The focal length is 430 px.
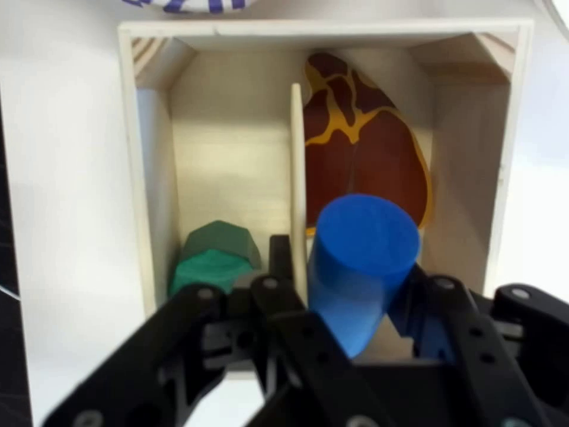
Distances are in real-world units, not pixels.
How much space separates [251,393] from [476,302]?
0.156 meters

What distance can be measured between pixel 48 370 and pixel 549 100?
296 millimetres

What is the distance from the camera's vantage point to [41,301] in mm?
225

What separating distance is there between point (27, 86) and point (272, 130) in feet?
0.382

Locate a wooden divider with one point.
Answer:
(298, 178)

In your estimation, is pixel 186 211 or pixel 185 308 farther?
pixel 186 211

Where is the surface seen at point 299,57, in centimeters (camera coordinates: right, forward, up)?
(0.7, 20.2, 7.2)

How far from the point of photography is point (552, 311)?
0.117 m

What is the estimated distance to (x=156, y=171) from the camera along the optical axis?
0.569 feet

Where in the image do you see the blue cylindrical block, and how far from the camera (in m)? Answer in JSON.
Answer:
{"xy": [364, 252], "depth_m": 0.133}

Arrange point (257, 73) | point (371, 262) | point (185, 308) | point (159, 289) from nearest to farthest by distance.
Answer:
point (185, 308) → point (371, 262) → point (159, 289) → point (257, 73)

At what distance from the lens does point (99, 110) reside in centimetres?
20.1

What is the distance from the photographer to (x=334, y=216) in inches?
5.55

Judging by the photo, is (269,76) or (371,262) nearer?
(371,262)

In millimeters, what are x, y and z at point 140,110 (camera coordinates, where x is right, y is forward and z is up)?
(-51, 151, 37)

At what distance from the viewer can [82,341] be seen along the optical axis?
233 millimetres

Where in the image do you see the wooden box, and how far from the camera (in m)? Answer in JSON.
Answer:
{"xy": [469, 148], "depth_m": 0.182}

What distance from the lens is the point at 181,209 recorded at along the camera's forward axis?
21.8cm

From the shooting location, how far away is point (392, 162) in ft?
0.675

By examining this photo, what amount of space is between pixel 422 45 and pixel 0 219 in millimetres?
956
